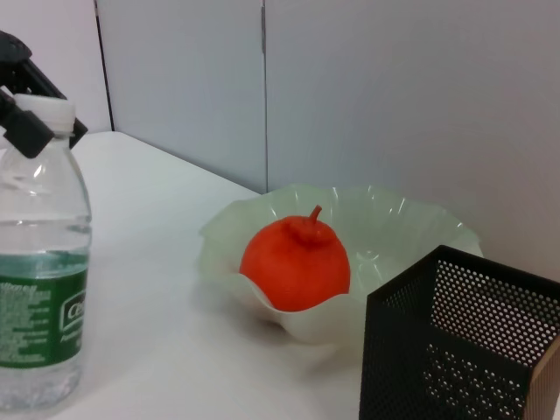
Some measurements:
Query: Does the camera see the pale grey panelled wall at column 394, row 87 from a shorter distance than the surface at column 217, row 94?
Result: Yes
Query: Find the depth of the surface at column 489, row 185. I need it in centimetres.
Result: 44 cm
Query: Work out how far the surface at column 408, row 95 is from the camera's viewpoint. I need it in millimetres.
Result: 470 mm
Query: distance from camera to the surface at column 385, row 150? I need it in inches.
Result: 20 in
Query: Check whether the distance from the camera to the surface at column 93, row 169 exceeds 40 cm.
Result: Yes
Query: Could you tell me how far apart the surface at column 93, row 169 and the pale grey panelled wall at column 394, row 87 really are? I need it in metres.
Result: 0.44 m
